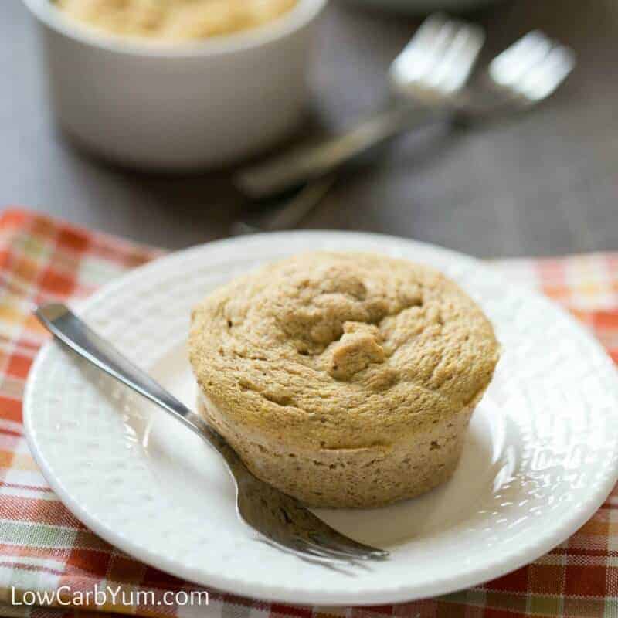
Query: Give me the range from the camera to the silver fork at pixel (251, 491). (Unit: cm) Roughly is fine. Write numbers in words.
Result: forty-four centimetres
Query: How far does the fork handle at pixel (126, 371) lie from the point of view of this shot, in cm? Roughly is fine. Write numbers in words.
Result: forty-seven centimetres
